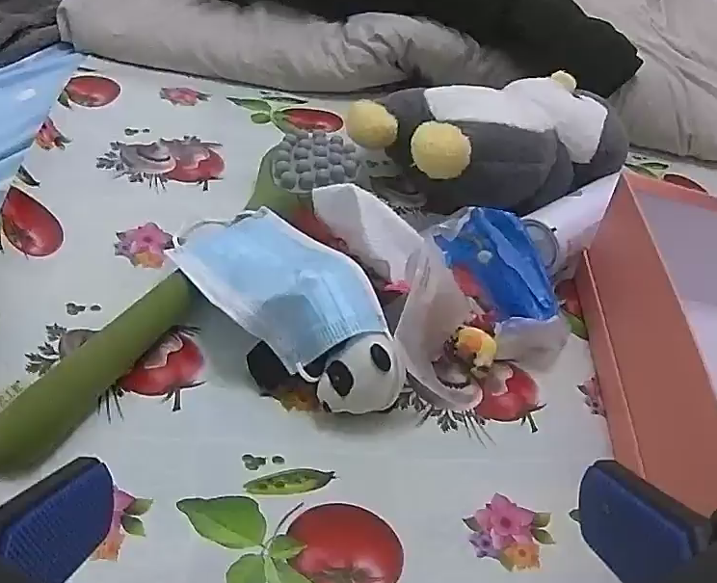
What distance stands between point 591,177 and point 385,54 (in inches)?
11.16

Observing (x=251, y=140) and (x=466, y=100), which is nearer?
(x=466, y=100)

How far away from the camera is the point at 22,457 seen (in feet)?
1.274

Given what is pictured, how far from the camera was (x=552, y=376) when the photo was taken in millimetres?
561

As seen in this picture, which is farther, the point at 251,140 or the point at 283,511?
the point at 251,140

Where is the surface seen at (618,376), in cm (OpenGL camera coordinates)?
(20.0, -6.5, -52.8)

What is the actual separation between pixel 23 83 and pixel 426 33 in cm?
48.1

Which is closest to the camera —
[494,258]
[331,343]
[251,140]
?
[331,343]

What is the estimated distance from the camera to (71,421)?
42.0 cm

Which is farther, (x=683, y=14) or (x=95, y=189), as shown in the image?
(x=683, y=14)

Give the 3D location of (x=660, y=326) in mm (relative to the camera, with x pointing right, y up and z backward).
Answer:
(213, -24, -479)

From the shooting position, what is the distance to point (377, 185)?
0.730m

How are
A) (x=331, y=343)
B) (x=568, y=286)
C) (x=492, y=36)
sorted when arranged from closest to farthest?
1. (x=331, y=343)
2. (x=568, y=286)
3. (x=492, y=36)

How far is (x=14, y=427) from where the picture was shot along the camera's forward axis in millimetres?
389

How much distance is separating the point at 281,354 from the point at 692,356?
26.9cm

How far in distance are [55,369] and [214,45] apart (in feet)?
1.723

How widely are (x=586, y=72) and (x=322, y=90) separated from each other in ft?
1.058

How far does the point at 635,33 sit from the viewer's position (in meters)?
1.080

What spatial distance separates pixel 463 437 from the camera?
0.494 metres

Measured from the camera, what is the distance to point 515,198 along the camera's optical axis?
26.26 inches

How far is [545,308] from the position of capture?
1.789 feet

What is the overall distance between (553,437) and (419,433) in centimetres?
10.3

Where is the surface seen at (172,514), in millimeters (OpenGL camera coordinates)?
(-109, -130, -399)
